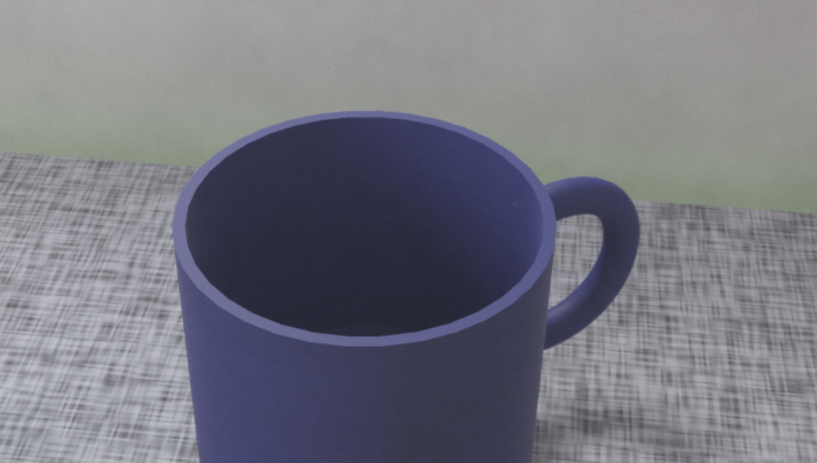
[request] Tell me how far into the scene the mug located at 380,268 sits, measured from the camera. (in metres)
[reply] 0.384 m
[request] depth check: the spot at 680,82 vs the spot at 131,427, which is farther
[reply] the spot at 680,82
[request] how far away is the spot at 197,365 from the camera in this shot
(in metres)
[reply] 0.318 m
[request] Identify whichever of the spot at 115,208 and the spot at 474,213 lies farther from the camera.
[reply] the spot at 115,208
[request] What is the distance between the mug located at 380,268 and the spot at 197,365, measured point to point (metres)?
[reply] 0.081 m
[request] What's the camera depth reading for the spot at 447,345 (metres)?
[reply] 0.289 m
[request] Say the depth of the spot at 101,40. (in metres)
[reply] 0.487 m
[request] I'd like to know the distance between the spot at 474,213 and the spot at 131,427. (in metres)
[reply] 0.112 m
